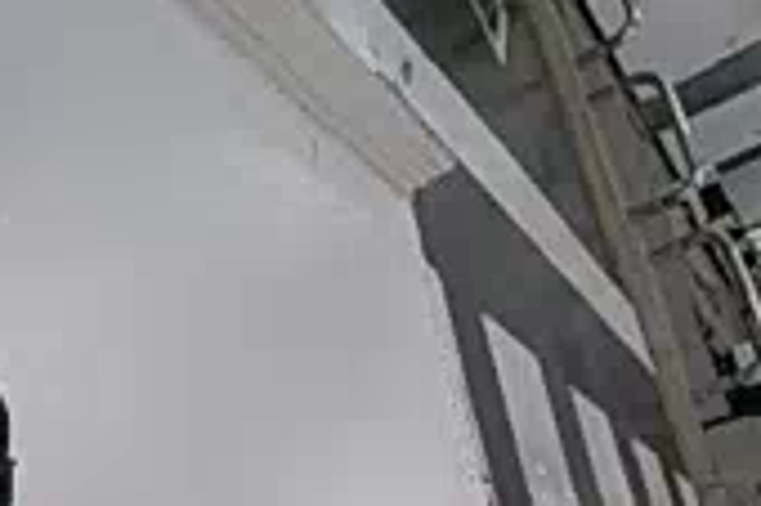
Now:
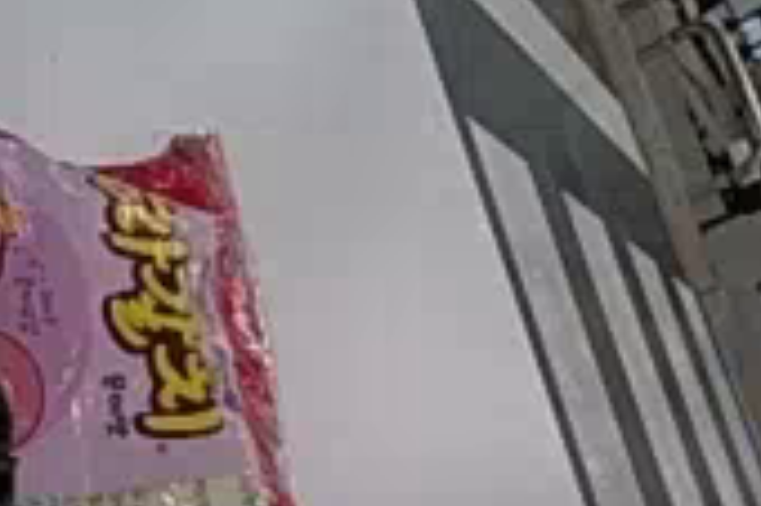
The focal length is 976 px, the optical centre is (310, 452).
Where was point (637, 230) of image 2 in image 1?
[641, 426]
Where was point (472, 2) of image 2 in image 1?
[485, 194]
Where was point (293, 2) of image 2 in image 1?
[306, 301]
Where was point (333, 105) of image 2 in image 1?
[337, 408]
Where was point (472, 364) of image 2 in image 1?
out of view
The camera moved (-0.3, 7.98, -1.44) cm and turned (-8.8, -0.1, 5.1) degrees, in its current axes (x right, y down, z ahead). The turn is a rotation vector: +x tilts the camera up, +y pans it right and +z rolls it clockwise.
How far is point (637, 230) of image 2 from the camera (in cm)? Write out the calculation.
Same point in image 1: (641, 426)
Lens distortion: small
Corrected for the turn = (641, 426) rotated by (8.8, 0.1, -5.1) degrees = (639, 244)
Parallax in y = 244 − 230 = 14 px
Pixels from centre = 244 − 452 = -208 px
Depth = (focal length × move down − pixels from centre × move ahead) / parallax = (976 × 7.98 − (-208) × (-1.44)) / 14 = (7788.48 − 299.52) / 14 = 7488.96 / 14 = 534.9 cm
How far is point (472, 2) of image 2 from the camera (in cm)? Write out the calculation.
Same point in image 1: (485, 194)
Lens distortion: small
Corrected for the turn = (485, 194) rotated by (8.8, 0.1, -5.1) degrees = (465, 10)
Parallax in y = 10 − 2 = 8 px, too small to triangulate
Depth by eye ≈ 406.0 cm
